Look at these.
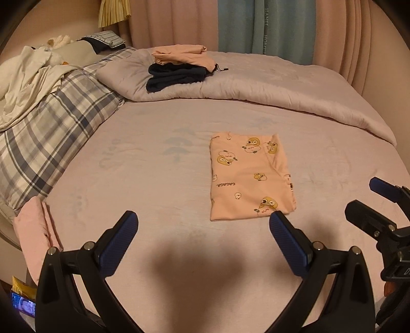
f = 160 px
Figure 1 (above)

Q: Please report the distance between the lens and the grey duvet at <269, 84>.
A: about 470 millimeters
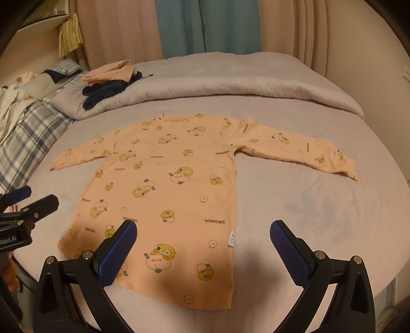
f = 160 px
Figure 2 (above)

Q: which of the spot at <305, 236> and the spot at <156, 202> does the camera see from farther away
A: the spot at <156, 202>
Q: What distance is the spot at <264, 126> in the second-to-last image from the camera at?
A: about 410 millimeters
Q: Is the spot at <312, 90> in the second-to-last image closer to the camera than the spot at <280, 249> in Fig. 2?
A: no
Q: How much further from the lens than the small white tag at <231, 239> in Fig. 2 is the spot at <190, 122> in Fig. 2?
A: about 197 millimeters
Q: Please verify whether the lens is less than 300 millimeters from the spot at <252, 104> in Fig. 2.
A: no
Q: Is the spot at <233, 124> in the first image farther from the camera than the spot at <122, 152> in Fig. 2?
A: yes
